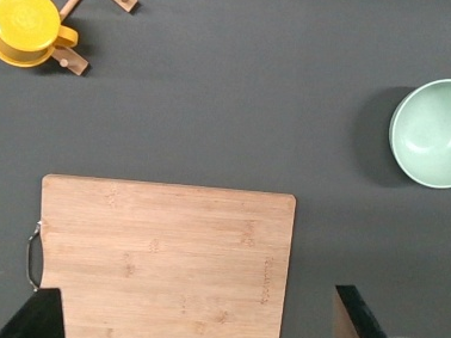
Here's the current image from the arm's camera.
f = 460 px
Query: Test item: indicate whether the yellow cup near (25, 29) is located left or right of the gripper.
Result: left
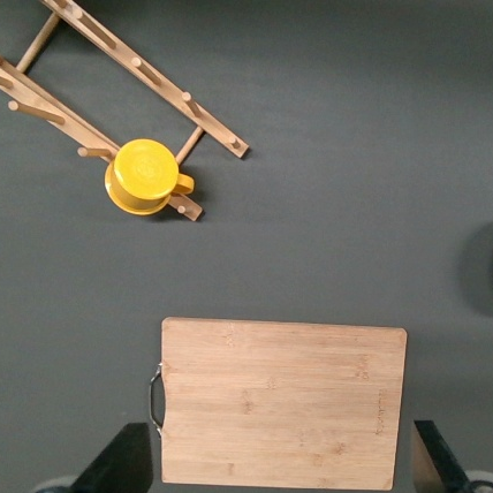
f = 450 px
Query: Test item: indicate whether the yellow cup near (142, 177) is located left or right of the gripper.
Result: left
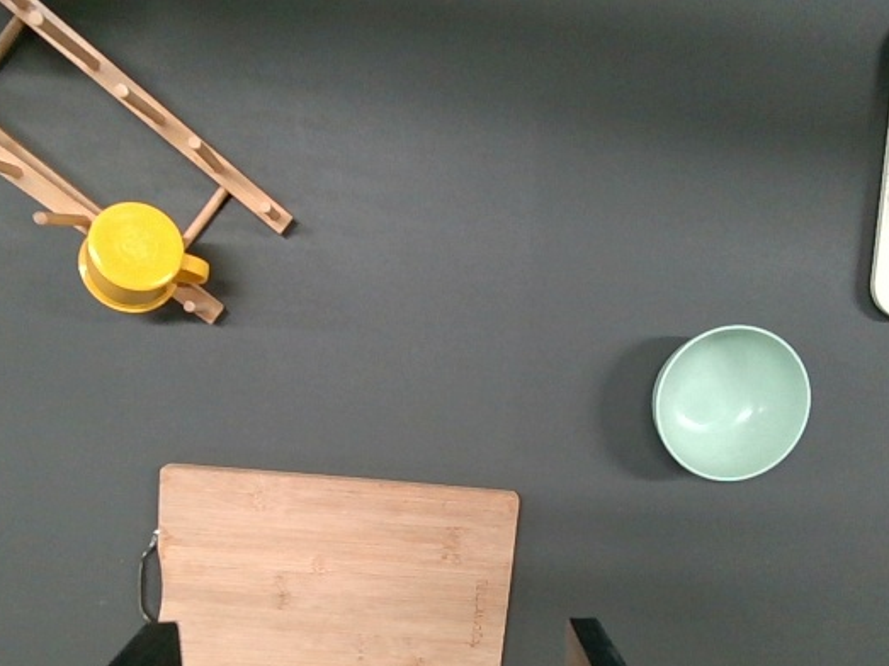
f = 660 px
Query: Test item: indicate whether the yellow cup near (135, 260) is located left or right of the gripper.
Result: left
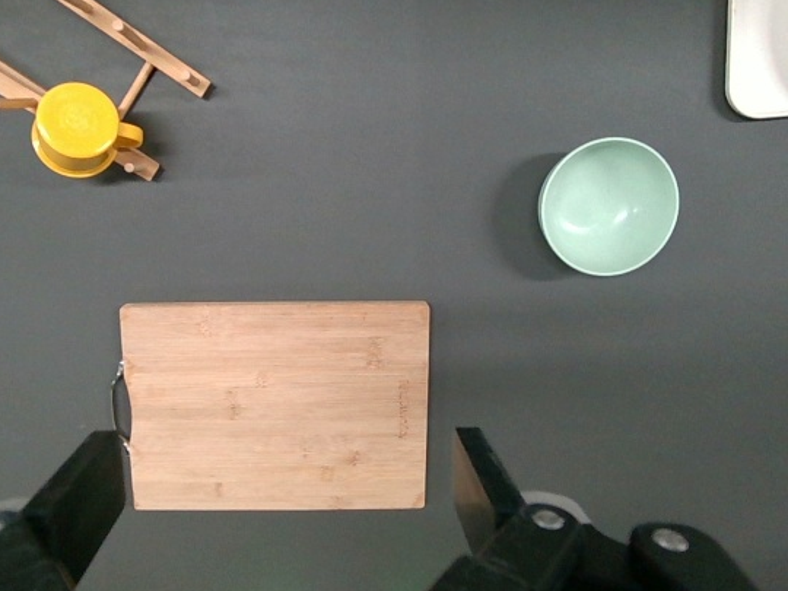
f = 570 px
Query: Test item: indicate whether the yellow cup near (79, 132) is located left or right of the gripper.
Result: left
